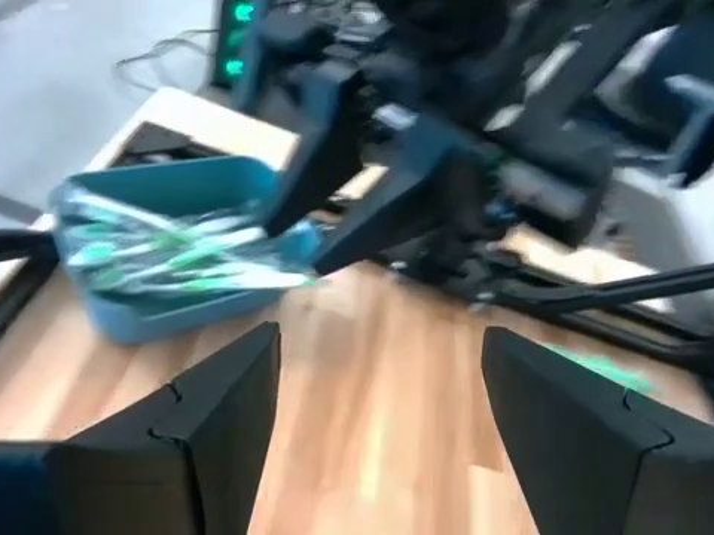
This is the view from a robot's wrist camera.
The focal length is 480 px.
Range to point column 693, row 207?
2.941 metres.
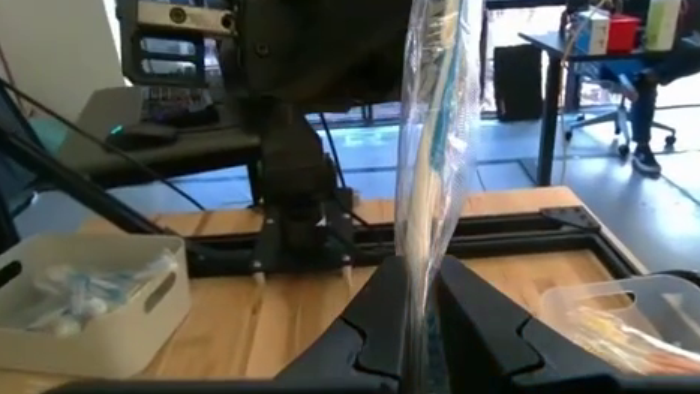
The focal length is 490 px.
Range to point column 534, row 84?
3.189 metres.
